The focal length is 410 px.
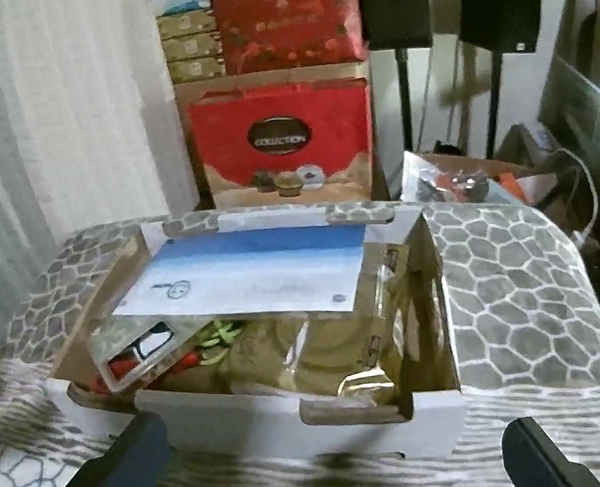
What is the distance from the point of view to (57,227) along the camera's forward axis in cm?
51.8

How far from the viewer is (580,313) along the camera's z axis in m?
0.276

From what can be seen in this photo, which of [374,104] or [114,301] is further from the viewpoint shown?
[374,104]

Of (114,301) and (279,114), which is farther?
(279,114)

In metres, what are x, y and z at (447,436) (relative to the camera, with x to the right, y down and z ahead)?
(0.079, 0.103, 0.190)

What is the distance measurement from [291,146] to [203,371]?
0.576 m

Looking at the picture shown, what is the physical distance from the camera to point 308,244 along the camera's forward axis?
29.1cm

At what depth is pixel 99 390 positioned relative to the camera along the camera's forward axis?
229 millimetres

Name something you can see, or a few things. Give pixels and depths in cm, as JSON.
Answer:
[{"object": "grey-and-white stone-pattern cloth", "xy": [518, 309], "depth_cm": 29.0}, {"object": "blue-and-white flat packet", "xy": [248, 277], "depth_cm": 27.1}, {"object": "open white cardboard box", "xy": [281, 421], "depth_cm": 18.7}]

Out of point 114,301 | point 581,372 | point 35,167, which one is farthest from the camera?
point 35,167

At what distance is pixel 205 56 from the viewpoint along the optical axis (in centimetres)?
76.8

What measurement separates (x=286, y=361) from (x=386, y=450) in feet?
0.252

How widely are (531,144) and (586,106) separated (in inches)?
7.40

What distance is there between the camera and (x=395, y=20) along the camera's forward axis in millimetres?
728

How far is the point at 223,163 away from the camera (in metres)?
0.783

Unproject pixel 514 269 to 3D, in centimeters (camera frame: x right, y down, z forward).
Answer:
(19.3, 2.0, 33.0)

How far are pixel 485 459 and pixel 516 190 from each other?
2.214ft

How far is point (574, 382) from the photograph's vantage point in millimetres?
225
